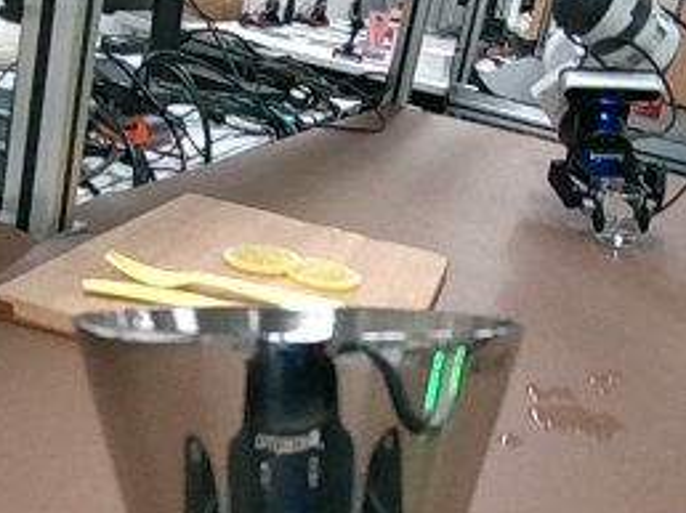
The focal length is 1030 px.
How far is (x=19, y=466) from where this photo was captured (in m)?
0.457

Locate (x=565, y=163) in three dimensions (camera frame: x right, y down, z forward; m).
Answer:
(0.256, -0.107, 1.184)

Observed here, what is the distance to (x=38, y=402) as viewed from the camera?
51.7cm

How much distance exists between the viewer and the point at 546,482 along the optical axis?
0.545m

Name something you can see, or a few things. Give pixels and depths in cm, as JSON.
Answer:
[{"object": "cup", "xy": [144, 418], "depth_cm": 10.3}]

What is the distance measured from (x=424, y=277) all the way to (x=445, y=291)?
44 mm

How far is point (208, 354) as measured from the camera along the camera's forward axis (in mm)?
98

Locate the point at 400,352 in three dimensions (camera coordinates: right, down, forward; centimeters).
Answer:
(0.6, 0.9, 10.0)

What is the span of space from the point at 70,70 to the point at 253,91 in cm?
80.6

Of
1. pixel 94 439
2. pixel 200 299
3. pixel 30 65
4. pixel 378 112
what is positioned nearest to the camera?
pixel 94 439

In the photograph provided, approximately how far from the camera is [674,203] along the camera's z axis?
4.951 ft

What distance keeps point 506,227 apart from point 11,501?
771mm

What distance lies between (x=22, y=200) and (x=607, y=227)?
67.3 centimetres

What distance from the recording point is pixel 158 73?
4.601 feet

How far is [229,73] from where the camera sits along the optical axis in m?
1.542

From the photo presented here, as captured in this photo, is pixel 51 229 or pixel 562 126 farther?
pixel 562 126

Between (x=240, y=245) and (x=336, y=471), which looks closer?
(x=336, y=471)

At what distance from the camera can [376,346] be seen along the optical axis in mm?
99
